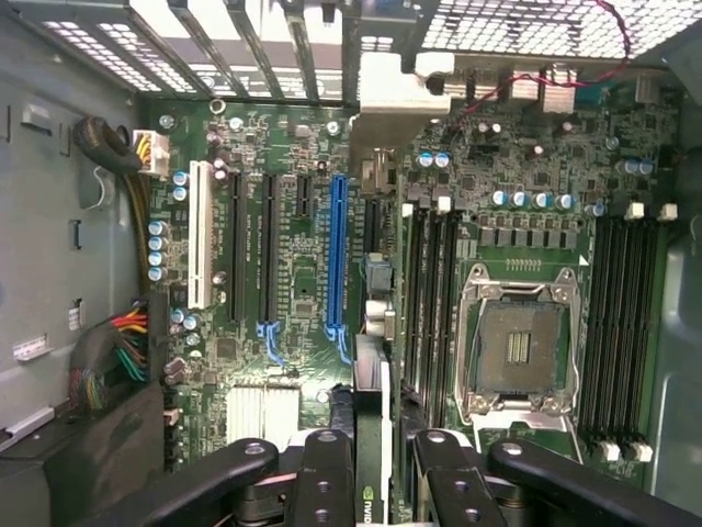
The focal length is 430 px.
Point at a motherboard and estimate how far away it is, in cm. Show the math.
Pixel: (274, 246)
Edge pixels: (150, 273), (660, 290)
Span in pixels = √((660 − 150)² + (290 − 273)²) = 510 px
True span ≈ 31.6 cm
Distance from the camera = focal length × true span / span in pixels = 430 × 31.6 / 510 = 26.6 cm
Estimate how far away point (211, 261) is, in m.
0.262
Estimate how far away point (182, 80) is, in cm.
22.7
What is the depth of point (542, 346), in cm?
27.0
